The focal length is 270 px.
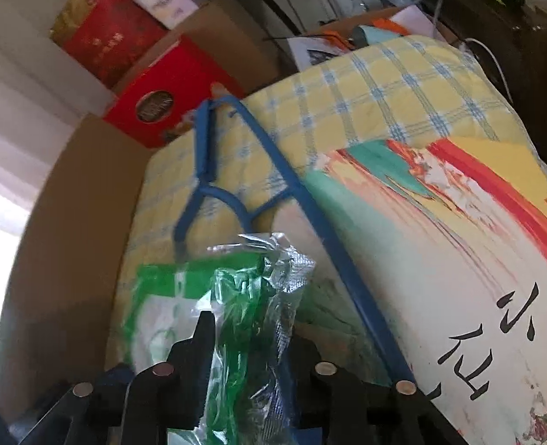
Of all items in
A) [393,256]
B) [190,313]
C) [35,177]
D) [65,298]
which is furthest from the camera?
[35,177]

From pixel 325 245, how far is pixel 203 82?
537mm

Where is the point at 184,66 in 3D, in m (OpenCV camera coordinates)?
(-0.177, -0.338, 0.479)

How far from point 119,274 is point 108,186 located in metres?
0.10

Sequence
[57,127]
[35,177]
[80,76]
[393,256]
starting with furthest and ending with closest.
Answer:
[80,76]
[57,127]
[35,177]
[393,256]

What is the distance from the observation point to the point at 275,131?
20.8 cm

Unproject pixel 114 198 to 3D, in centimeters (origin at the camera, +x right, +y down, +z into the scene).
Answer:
(-17.7, -3.0, 26.2)

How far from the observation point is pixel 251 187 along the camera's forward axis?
19.1cm

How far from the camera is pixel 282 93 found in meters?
0.23

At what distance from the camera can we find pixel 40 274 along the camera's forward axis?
0.17 m

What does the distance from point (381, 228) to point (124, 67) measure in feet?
2.35

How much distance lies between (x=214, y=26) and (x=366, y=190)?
1.882 ft

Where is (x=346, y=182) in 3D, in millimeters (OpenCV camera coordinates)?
(41, -23, 148)

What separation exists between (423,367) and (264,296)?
0.249 ft

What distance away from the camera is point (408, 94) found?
15.2 cm

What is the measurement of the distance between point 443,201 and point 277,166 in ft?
0.36

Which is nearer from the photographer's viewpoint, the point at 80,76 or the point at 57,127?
the point at 57,127

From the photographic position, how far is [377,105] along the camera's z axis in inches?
6.41

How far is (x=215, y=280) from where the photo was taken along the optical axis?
131 mm

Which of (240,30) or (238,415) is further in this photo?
(240,30)

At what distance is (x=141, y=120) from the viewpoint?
1.872 ft

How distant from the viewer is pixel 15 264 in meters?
0.15

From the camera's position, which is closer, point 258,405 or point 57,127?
point 258,405
